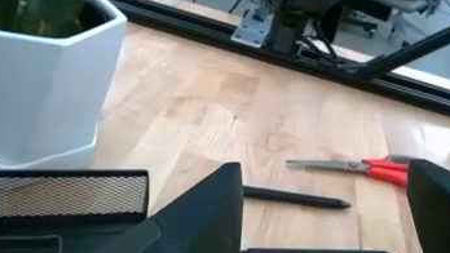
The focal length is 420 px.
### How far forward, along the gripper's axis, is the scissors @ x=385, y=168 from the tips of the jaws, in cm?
34 cm

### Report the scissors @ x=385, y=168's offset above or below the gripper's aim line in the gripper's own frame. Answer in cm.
19 cm down

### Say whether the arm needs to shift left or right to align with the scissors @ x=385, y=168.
right

